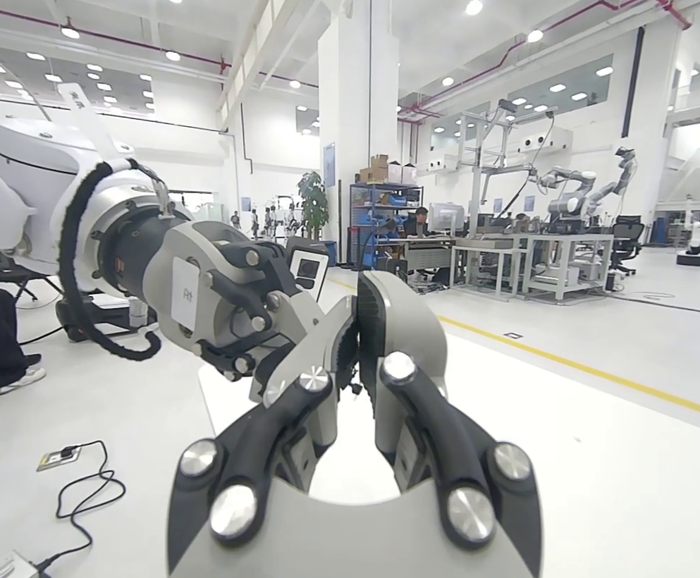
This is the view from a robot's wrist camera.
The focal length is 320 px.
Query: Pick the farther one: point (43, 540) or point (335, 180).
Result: Point (335, 180)
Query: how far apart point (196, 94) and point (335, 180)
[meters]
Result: Roughly 4.62 m
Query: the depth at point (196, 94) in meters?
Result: Roughly 7.05 m
